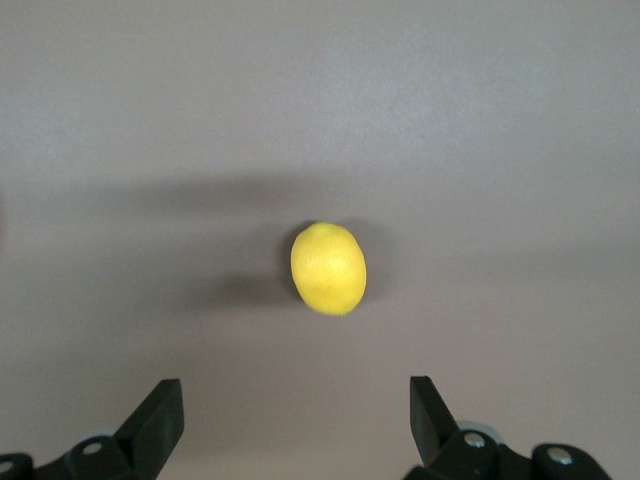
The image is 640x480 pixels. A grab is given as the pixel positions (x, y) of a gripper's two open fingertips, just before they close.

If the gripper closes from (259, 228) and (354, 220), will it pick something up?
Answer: No

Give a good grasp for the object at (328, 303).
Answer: [[280, 268], [376, 263]]

